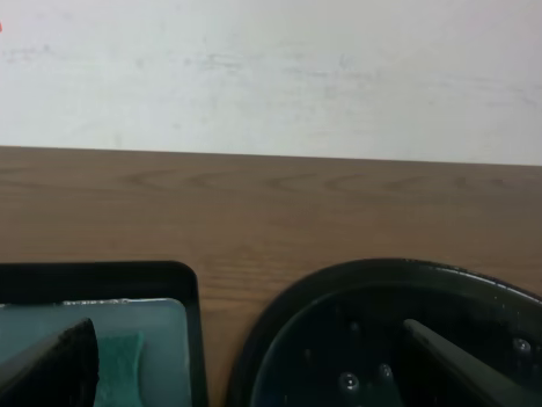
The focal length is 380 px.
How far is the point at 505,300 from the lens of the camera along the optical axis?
1.232 feet

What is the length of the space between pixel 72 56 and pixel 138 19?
10.5cm

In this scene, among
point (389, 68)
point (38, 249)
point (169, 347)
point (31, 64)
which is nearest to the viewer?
point (169, 347)

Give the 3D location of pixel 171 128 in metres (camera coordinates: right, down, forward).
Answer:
(-0.155, -0.117, 0.579)

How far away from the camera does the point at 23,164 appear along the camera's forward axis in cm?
49.9

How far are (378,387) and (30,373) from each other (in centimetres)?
26.8

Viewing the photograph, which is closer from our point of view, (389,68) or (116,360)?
(116,360)

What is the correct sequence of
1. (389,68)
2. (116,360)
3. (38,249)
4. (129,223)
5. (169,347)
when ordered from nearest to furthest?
(116,360) → (169,347) → (38,249) → (129,223) → (389,68)

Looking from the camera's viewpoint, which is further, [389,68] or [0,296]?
[389,68]

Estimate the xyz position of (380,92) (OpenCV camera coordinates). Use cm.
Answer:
(17.8, -18.2, 62.9)

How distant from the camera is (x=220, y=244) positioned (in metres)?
0.408

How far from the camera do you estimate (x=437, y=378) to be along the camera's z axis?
0.078 meters

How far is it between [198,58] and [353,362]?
44.5cm

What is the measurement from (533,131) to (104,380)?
0.825m

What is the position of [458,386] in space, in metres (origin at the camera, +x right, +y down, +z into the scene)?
(0.034, 0.034, 0.071)

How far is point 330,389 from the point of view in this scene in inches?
10.71

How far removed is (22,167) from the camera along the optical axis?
0.489 metres

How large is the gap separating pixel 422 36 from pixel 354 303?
456 mm

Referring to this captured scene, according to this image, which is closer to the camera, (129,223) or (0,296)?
(0,296)

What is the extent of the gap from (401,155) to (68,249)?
56.8 cm

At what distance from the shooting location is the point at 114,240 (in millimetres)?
386

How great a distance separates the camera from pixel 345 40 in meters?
0.574

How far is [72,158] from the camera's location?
53.3cm
